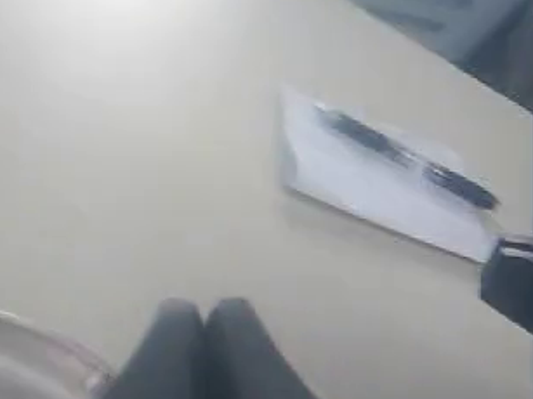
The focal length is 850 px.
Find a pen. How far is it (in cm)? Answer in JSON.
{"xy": [367, 136], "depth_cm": 58.6}
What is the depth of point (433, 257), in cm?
53.1
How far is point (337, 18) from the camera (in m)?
0.690
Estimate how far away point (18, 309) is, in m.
0.386
